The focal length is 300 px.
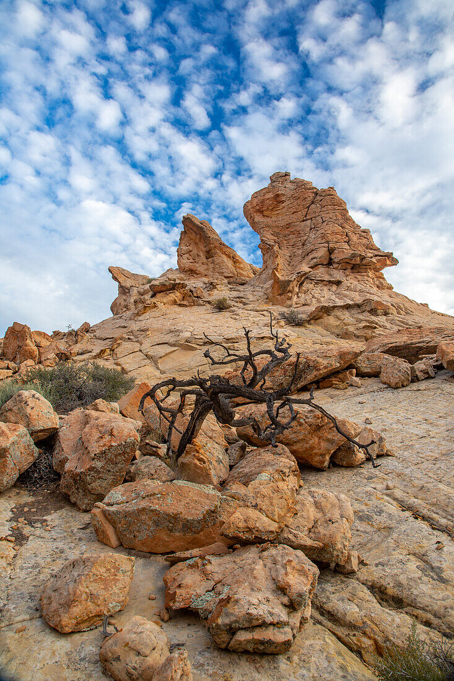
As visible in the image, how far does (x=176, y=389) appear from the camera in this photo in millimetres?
10617

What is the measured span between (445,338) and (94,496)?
11.6m

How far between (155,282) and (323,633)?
2150cm

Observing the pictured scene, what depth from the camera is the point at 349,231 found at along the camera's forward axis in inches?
828

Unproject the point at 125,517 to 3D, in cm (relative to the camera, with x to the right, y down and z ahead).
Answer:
(-92, 161, 271)

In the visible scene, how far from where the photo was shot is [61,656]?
1.67m

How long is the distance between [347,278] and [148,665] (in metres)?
19.5

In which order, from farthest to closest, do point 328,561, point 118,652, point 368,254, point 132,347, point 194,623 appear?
point 368,254 → point 132,347 → point 328,561 → point 194,623 → point 118,652

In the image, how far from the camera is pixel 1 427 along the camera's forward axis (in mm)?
3297

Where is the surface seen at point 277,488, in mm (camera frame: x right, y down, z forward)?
(517, 1504, 3039)

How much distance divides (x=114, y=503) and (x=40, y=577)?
0.73 metres

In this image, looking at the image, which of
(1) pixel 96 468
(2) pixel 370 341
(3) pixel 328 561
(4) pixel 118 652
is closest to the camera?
(4) pixel 118 652

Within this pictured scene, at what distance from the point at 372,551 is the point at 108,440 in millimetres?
2873

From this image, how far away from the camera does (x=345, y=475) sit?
4.18 m

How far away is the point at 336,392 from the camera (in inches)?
357

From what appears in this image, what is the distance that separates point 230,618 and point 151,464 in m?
2.40

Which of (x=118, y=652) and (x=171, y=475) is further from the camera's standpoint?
(x=171, y=475)

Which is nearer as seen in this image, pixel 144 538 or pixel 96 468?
pixel 144 538

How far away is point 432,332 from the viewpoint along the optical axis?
1144 cm

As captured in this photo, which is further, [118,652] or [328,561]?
[328,561]

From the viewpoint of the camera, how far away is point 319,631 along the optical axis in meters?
1.95

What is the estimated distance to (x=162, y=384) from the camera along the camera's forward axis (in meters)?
3.81

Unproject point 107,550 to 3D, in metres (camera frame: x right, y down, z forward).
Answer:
(-1.07, 1.88, 2.67)
